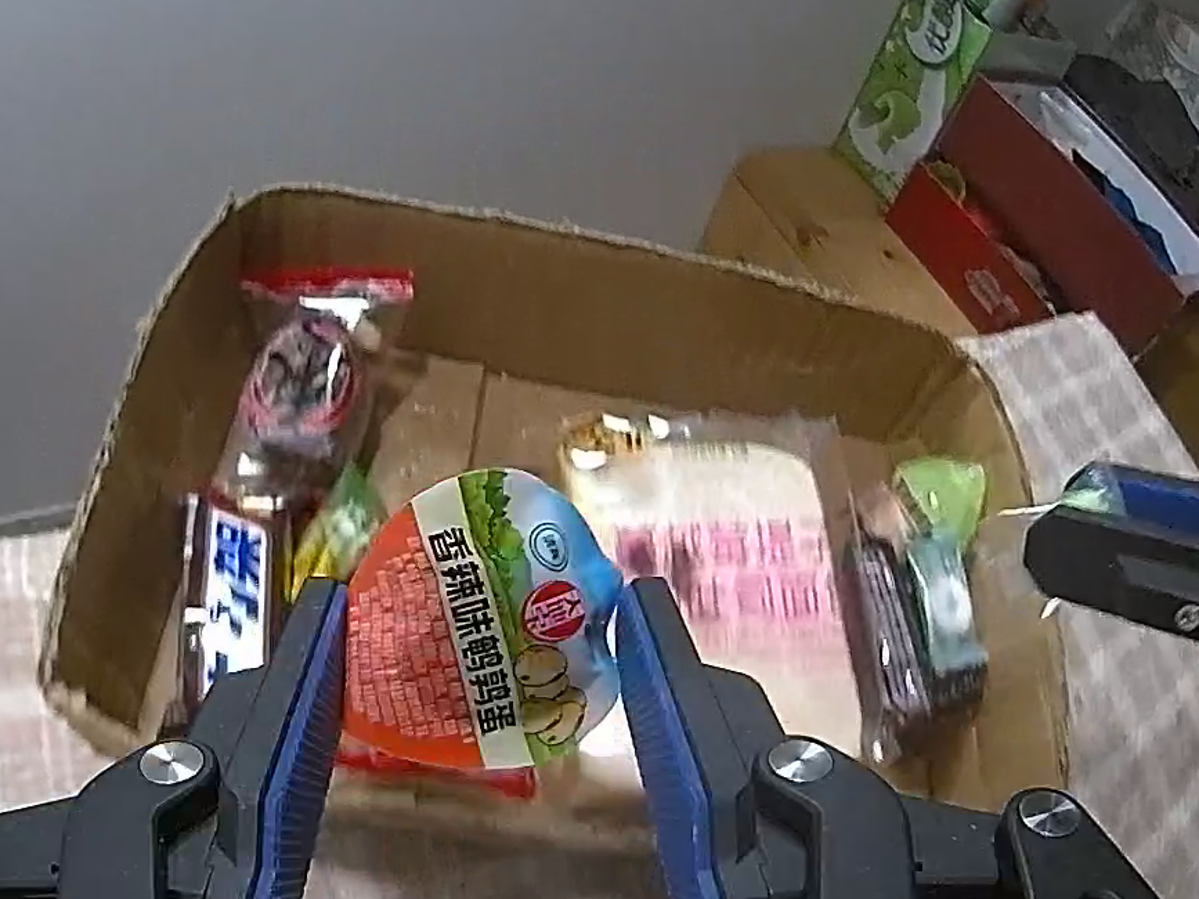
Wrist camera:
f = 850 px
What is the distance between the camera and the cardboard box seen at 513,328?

11.2 inches from the camera.

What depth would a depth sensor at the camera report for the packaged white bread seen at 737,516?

Approximately 9.0 inches.

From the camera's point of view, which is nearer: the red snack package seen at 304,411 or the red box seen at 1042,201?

the red snack package

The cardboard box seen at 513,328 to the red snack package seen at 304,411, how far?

Roughly 3.2 inches in a straight line.

